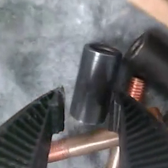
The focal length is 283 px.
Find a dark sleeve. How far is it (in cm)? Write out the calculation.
Pixel: (96, 80)
Edge pixels: (86, 125), (104, 45)
Span in pixels = sqrt((104 - 86)^2 + (125 - 45)^2) = 82 px
Actual span: about 3.7 cm
Distance = focal length * actual span / span in pixels = 283 * 3.7 / 82 = 12.8 cm
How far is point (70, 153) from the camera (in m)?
0.136
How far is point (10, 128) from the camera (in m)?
0.098
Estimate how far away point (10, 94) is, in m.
0.139
